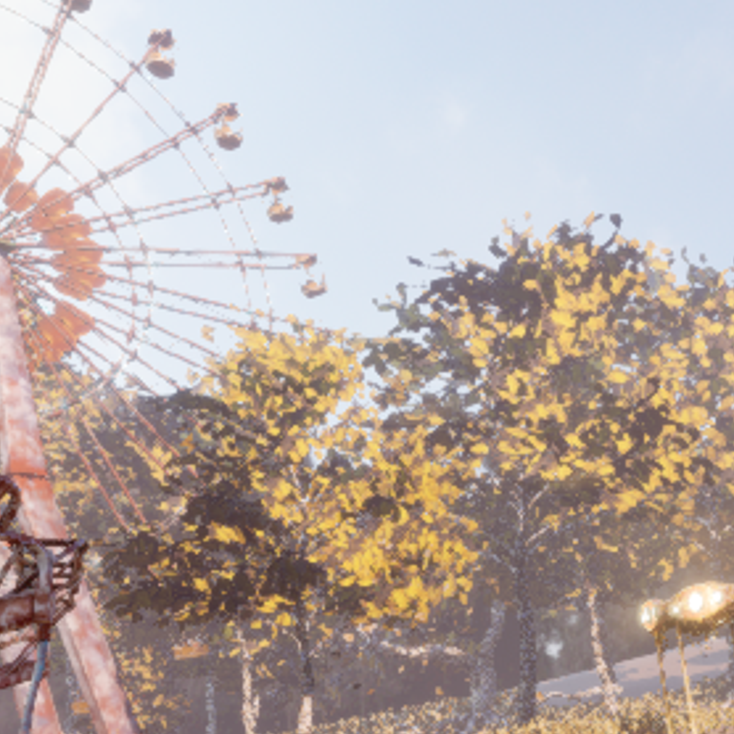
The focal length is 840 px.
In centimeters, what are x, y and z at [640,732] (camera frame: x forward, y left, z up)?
(3302, -1163, -1553)

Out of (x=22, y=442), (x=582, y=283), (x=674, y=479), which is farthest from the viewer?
(x=582, y=283)

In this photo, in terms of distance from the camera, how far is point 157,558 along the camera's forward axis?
33293 millimetres

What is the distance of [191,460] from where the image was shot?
3821cm

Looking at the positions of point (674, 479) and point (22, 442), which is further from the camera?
point (674, 479)

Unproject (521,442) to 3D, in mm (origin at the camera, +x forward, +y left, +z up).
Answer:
(42210, -8113, -3929)

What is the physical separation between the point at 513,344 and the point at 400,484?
14904mm

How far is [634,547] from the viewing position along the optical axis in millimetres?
64199

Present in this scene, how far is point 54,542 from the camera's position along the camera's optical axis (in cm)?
369

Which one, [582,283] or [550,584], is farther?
[550,584]

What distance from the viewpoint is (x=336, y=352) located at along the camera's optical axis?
35454mm

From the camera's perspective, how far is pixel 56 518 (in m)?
40.7

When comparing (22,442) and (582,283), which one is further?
(582,283)

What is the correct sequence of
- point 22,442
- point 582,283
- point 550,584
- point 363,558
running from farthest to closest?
point 550,584, point 582,283, point 22,442, point 363,558

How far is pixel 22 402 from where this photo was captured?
4224 centimetres

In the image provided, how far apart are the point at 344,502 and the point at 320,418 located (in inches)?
139

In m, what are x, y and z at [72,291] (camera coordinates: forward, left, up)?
(50.56, 15.45, 3.77)

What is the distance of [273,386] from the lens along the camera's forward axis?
3535cm

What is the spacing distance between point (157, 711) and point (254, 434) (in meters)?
33.6

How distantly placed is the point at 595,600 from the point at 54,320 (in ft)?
164

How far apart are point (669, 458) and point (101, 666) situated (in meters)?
29.4

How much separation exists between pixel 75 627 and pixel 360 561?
1588cm

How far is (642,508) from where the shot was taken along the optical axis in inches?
1915
